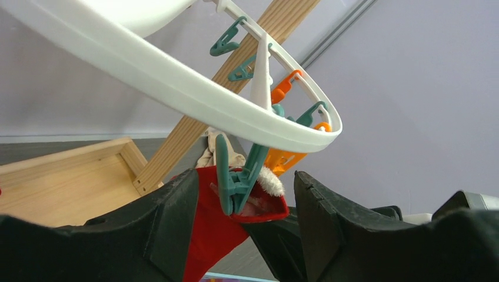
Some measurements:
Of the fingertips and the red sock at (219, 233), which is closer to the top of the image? the fingertips
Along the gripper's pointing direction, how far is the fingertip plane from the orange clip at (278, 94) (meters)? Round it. 0.16
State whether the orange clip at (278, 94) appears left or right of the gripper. right
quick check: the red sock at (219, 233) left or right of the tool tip left
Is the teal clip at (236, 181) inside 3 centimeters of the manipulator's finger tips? yes
